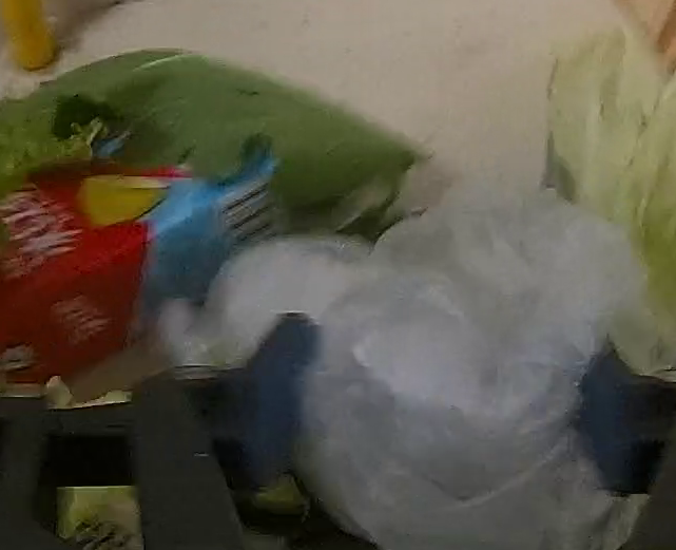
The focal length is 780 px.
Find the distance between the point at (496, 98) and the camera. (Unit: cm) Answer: 31.2 cm
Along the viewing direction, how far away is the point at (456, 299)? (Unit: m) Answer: 0.130 m
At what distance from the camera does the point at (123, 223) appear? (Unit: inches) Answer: 8.9 in
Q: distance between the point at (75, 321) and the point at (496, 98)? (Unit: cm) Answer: 18.7 cm
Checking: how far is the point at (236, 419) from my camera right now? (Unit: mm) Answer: 96 mm
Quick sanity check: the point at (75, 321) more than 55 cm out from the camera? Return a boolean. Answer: False
